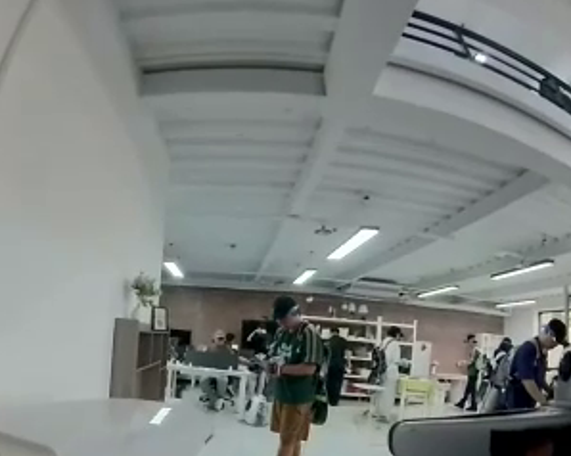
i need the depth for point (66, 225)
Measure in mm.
823mm
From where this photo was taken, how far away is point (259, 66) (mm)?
1856mm
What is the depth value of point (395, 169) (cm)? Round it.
294cm
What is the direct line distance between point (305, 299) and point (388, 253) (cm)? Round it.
151cm
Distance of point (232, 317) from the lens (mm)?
4413mm
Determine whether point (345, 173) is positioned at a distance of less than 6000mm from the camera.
yes
